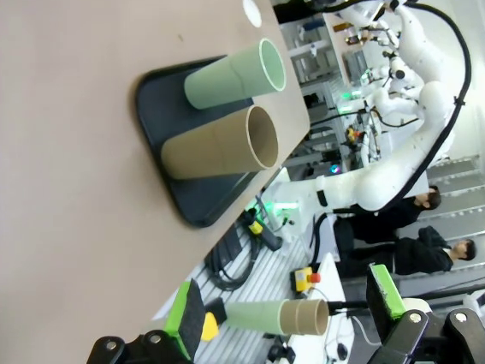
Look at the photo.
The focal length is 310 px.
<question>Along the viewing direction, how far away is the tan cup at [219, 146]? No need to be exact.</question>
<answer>about 370 mm</answer>
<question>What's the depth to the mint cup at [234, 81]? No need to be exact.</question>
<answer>about 443 mm</answer>
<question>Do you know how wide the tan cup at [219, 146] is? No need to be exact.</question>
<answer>about 70 mm</answer>
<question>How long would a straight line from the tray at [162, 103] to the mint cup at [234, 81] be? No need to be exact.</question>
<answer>about 114 mm</answer>
